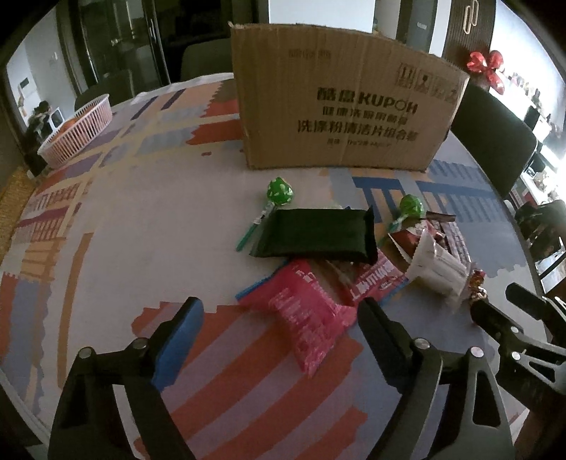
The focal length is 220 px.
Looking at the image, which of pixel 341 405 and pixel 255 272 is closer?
pixel 341 405

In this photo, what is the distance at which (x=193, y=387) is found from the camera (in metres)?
0.121

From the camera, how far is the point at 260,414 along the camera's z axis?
113 millimetres

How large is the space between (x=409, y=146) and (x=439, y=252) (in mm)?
128

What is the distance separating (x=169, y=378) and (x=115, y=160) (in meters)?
0.362

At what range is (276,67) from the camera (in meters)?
0.129

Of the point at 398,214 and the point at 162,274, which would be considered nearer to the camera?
the point at 162,274

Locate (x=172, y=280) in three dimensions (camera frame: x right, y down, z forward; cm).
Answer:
(-9.1, 3.4, 16.5)

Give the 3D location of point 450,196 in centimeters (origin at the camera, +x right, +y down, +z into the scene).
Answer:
(22.0, -5.7, 21.3)

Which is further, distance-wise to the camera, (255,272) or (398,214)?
(398,214)

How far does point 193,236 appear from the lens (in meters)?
0.187

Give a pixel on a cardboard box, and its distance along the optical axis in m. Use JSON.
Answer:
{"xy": [340, 103], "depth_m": 0.158}

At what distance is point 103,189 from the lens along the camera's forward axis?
232mm

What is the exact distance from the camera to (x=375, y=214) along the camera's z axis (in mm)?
197

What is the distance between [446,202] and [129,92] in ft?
2.994

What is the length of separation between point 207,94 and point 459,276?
1.715 ft

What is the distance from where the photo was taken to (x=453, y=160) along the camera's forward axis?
0.846ft

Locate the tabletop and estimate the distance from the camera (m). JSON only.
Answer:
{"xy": [142, 219], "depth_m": 0.199}

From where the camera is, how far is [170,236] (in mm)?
188
